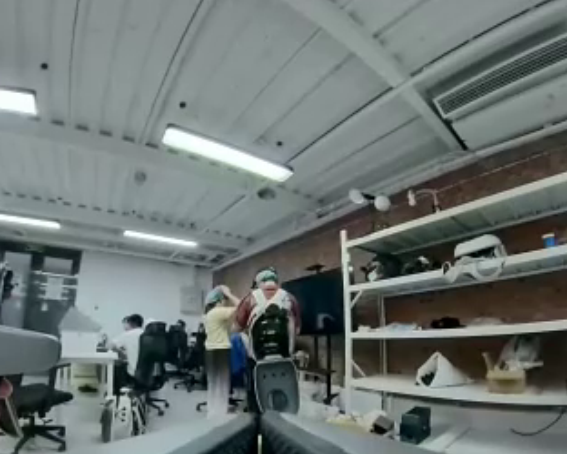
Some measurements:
The nearer to the camera, of pixel [88, 273] and pixel [318, 213], is pixel [318, 213].
The camera's distance to pixel [487, 138] comes out to 7 ft.
Measured in 3D, the distance from pixel [318, 213] to pixel [398, 287] is 6 ft.
The camera is separated from pixel [478, 220] by 7 ft.
Pixel [337, 104] sits 8 ft from the camera.
